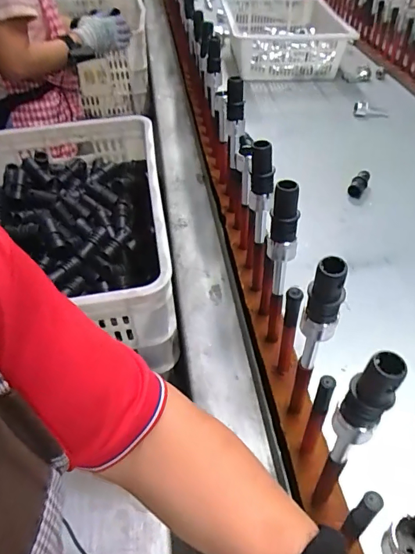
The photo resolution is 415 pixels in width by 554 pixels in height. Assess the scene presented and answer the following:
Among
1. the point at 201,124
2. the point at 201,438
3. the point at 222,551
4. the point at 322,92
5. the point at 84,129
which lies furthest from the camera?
the point at 322,92

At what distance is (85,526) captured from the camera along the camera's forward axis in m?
0.635

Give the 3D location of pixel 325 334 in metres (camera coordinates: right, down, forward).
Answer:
(0.111, 0.054, 0.415)

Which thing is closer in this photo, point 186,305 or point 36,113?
point 186,305

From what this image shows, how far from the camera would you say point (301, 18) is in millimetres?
1561

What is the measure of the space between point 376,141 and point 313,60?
0.429 metres

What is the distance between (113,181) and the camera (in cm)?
91.4

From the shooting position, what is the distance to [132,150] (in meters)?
0.977

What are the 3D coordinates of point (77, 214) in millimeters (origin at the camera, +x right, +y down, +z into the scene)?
(-252, -121, 861)

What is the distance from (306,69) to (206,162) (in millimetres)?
560

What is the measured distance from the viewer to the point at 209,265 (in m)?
0.770

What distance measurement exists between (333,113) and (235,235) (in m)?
0.630

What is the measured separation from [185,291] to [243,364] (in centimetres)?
17.1

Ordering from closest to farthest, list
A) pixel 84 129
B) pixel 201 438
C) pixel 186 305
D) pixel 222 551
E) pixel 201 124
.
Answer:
pixel 222 551 < pixel 201 438 < pixel 186 305 < pixel 84 129 < pixel 201 124

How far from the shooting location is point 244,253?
2.540 feet

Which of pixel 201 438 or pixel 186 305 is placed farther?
pixel 186 305

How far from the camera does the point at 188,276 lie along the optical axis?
0.758 meters

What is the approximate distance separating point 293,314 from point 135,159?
0.615 meters

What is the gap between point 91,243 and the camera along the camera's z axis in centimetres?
81.2

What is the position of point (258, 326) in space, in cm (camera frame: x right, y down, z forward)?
(7.4, 7.2, 64.7)

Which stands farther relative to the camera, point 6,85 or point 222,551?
point 6,85

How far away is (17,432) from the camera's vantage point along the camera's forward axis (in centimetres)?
24.3

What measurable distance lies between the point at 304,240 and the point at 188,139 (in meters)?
0.409
